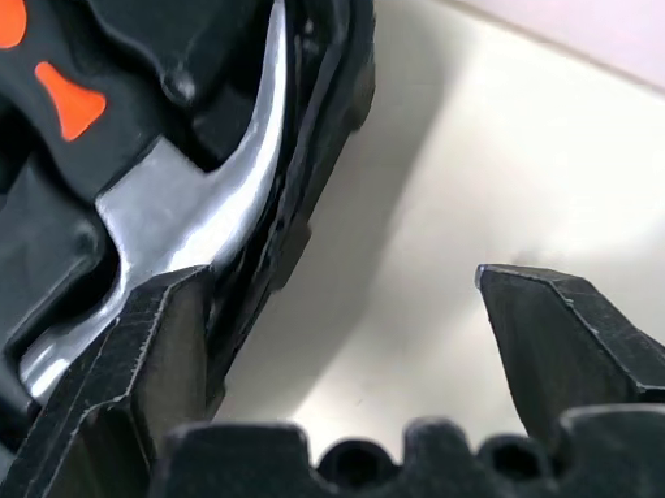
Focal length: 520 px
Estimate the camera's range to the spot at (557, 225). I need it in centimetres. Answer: 11.6 centimeters
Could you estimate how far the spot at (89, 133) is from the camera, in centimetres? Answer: 11.7 centimeters
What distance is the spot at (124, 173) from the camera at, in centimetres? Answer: 11.4 centimeters
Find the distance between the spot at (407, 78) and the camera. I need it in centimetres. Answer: 12.7 centimeters
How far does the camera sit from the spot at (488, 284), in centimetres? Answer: 11.4 centimeters
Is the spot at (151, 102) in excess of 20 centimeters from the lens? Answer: no
